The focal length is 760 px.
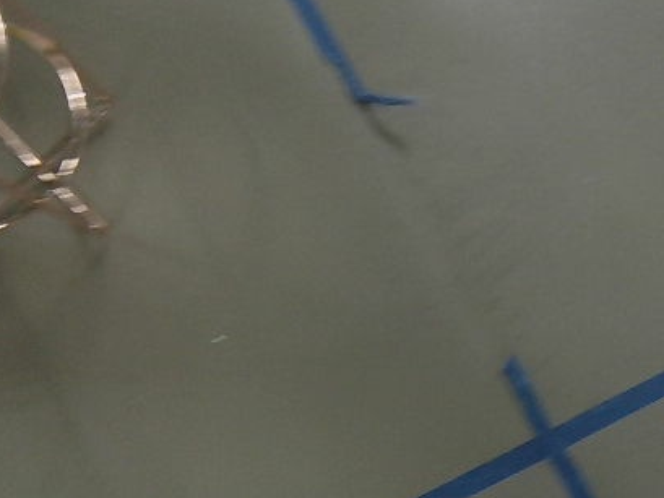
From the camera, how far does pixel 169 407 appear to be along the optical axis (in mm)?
331

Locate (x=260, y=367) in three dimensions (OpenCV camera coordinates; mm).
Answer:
(-31, 51, 328)

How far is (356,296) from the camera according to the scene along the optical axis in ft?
1.076

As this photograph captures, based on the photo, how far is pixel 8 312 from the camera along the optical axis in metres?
0.345

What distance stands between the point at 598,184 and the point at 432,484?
152 mm

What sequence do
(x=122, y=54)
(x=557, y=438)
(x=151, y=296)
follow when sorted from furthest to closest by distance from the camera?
(x=122, y=54)
(x=151, y=296)
(x=557, y=438)

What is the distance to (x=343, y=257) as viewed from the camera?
1.091ft

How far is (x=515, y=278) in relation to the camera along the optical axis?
326 millimetres

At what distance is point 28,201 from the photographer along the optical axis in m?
0.358

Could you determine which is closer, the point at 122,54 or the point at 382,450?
the point at 382,450

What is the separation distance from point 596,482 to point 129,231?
23.3 centimetres

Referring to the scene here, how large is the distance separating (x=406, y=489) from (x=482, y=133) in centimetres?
16.1

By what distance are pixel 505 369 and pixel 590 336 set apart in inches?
1.57

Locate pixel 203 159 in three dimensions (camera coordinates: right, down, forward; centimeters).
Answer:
(-5.8, -4.0, 35.2)

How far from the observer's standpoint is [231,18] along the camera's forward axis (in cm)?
36.6

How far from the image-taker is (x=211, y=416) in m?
0.328

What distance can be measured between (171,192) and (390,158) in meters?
0.100

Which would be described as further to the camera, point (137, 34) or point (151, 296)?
point (137, 34)

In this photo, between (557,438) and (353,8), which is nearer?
(557,438)

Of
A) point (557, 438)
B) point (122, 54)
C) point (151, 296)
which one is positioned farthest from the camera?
point (122, 54)

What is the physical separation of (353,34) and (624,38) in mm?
130

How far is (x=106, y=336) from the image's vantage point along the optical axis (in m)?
0.340

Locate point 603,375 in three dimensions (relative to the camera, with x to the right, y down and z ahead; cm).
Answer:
(11.7, 5.5, 31.6)
